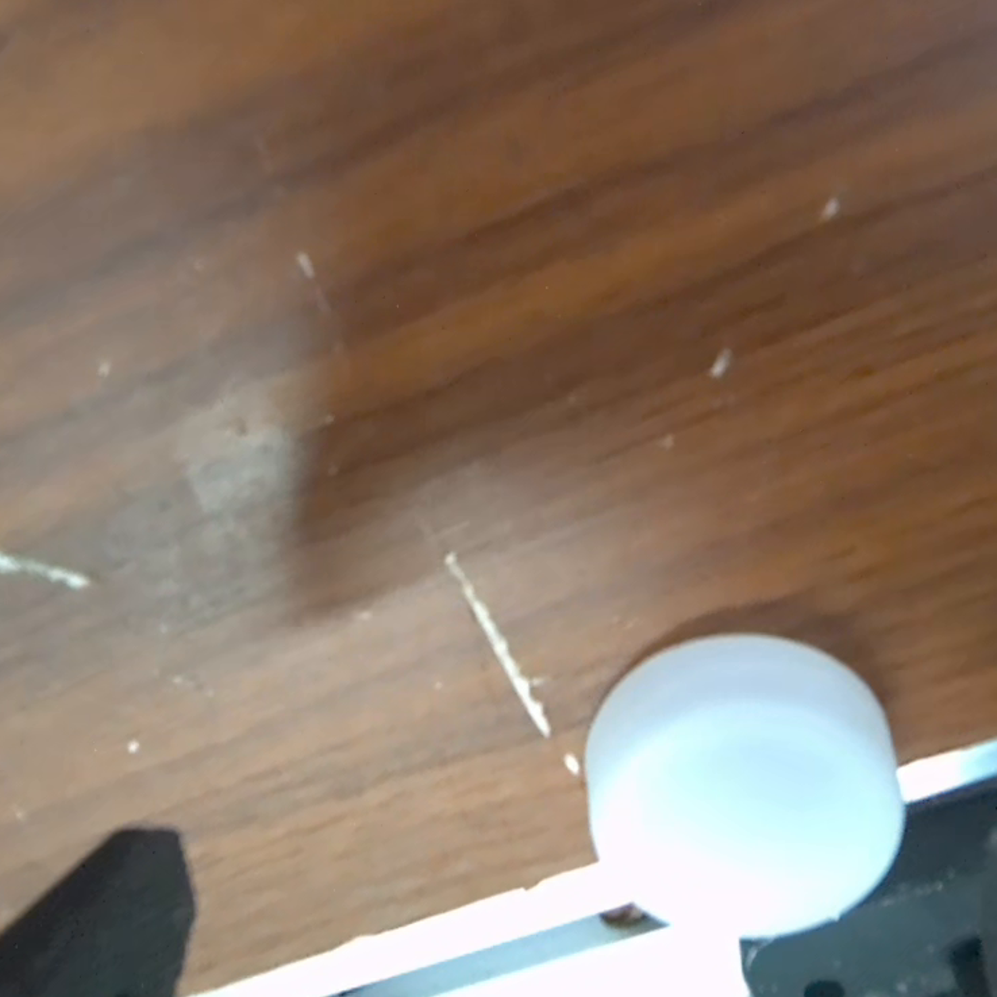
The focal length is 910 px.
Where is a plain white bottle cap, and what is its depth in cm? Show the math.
Location: (739, 758)
Edge pixels: (589, 805), (895, 767)
Size in pixels = sqrt((895 - 589)^2 + (805 - 767)^2) = 308 px
True size ≈ 3.8 cm
Depth = focal length * true size / size in pixels = 910 * 3.8 / 308 = 11.2 cm
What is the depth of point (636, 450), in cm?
10.8
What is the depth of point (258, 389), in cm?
10.7
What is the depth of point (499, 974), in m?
0.14
